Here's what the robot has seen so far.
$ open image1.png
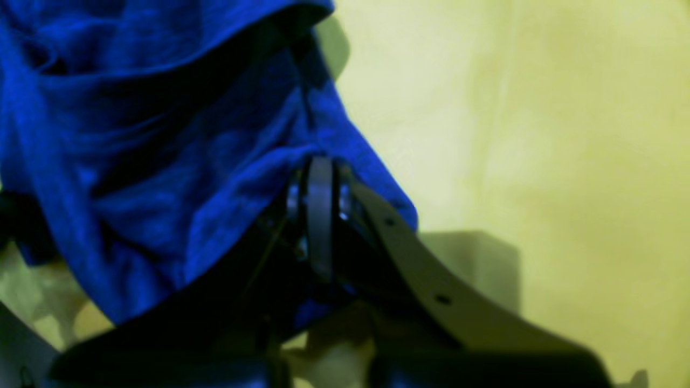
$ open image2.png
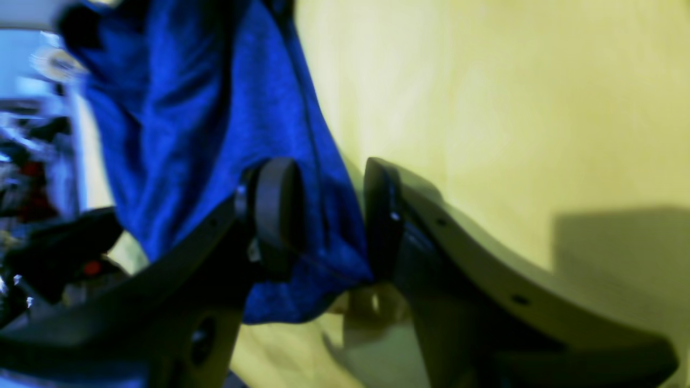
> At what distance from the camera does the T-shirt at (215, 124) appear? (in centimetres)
16.9 cm
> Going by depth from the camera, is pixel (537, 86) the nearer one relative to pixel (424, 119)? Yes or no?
Yes
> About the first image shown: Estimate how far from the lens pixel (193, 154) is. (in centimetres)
14.4 cm
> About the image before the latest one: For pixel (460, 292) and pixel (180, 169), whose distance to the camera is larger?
Pixel (180, 169)
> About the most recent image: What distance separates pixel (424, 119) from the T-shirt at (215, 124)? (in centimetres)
12.0 cm
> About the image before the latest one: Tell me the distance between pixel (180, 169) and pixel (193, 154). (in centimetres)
1.0 cm
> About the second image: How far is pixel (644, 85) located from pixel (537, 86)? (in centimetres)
2.3 cm
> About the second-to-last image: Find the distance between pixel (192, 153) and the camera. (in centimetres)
14.4 cm
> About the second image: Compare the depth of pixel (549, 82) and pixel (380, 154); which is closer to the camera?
Pixel (549, 82)
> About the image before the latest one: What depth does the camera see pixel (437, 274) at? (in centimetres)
7.0 cm
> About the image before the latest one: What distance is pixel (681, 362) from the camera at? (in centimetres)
10.0 cm
